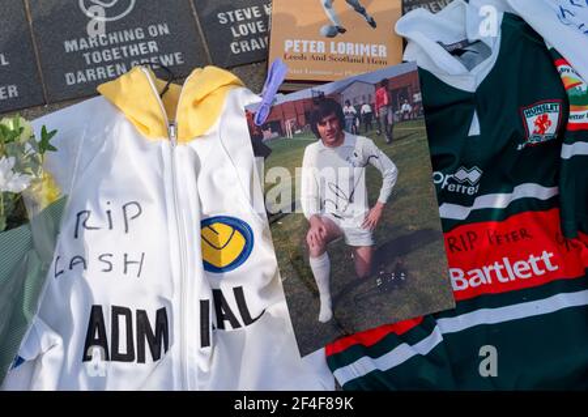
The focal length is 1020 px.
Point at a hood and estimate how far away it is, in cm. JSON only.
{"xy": [174, 103], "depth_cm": 139.7}
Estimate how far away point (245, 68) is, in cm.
158.5
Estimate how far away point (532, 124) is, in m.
1.42
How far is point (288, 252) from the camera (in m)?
1.33
